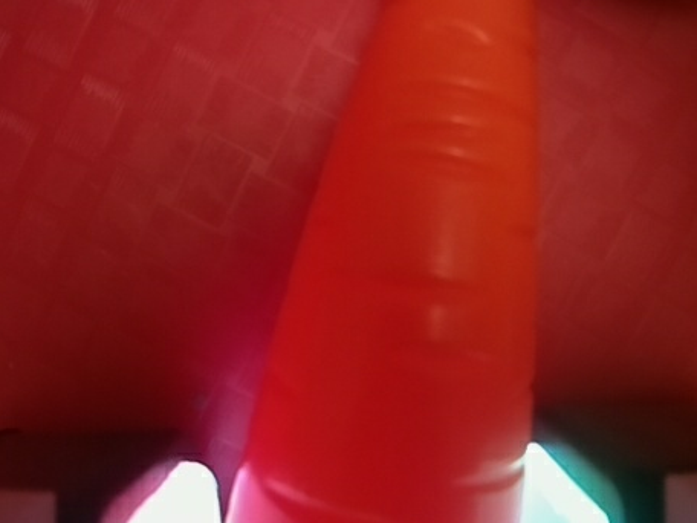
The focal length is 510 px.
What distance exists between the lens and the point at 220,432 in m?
0.063

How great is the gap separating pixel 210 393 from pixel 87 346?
0.053 ft

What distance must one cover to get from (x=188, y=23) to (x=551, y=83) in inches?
1.69

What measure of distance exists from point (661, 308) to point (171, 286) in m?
0.062

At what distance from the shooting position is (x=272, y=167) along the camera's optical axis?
6.0 cm

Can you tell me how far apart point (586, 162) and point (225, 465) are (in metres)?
0.059

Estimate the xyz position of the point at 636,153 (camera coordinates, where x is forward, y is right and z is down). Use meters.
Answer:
(0.061, 0.035, -0.013)

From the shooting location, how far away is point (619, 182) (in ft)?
0.202

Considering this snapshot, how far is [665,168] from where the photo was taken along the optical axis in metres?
0.062

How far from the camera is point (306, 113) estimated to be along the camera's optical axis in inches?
2.32

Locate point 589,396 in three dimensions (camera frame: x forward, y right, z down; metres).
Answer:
(0.064, 0.031, 0.017)

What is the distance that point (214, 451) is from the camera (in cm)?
6.3

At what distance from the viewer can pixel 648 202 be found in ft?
0.203

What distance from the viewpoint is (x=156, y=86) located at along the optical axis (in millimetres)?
58

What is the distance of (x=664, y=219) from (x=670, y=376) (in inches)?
0.82

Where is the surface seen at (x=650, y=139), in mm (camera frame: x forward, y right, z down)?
(61, 37, -15)

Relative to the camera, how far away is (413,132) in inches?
2.08

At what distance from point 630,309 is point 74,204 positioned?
7.0 cm
